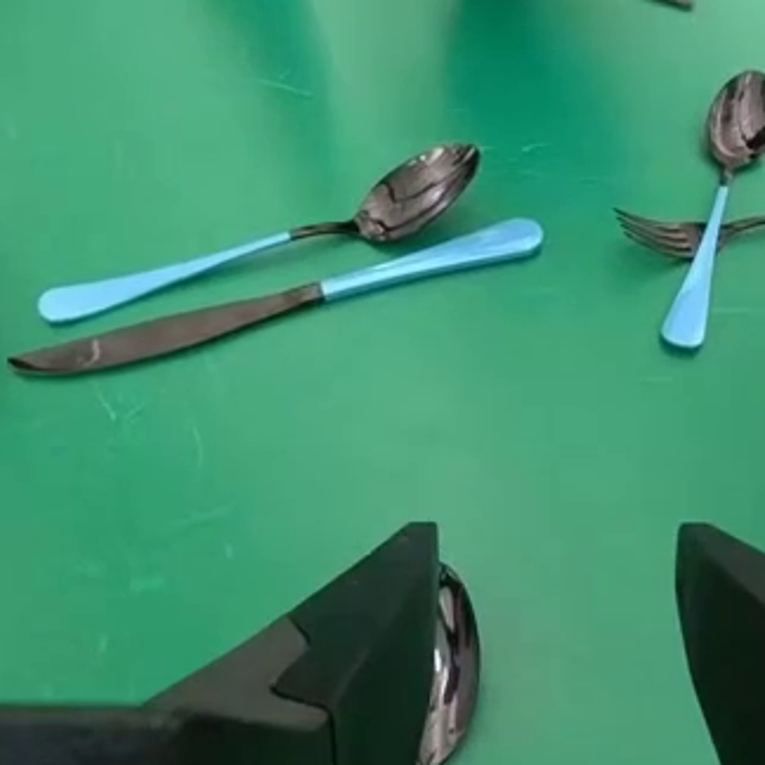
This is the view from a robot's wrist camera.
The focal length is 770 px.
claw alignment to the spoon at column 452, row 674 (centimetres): 2.2 to the left, then 10.0 down
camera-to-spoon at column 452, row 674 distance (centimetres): 23.3
